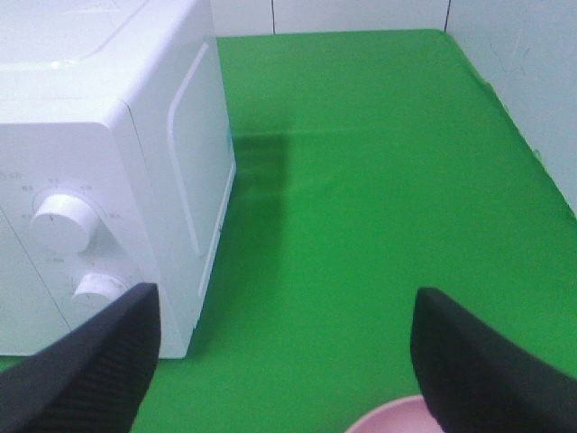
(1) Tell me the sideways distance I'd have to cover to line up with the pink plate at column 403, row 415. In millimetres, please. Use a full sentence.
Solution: To be in line with the pink plate at column 403, row 415, the fingertips should slide 90 millimetres to the right.
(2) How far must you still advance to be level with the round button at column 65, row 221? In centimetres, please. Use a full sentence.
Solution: The gripper's remaining advance to be level with the round button at column 65, row 221 is 16.1 centimetres.
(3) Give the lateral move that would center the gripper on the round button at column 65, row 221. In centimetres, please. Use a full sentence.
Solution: Seen from the wrist camera, the round button at column 65, row 221 is offset from the fingertips by 13.6 centimetres to the left.
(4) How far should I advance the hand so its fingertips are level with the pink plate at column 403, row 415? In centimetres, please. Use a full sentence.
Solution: To be level with the pink plate at column 403, row 415, the gripper must still advance 16.3 centimetres.
